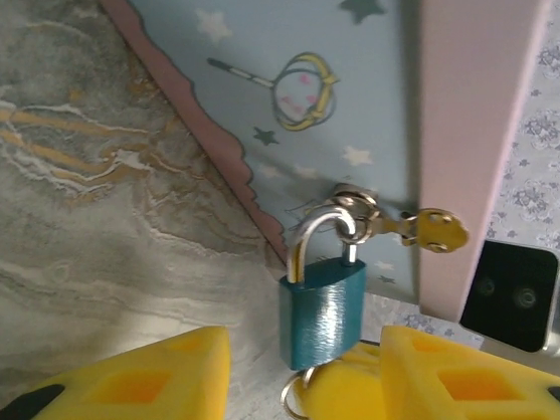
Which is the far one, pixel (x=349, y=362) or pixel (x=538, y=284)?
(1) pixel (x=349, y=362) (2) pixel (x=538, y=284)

2

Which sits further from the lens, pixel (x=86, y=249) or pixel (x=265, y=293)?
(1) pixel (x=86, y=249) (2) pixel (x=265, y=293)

2

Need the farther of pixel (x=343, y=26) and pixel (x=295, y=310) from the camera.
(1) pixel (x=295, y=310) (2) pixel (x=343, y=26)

1

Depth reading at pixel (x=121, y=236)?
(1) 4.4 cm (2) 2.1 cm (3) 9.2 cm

3

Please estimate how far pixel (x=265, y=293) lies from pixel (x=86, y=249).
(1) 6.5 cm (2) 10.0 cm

2

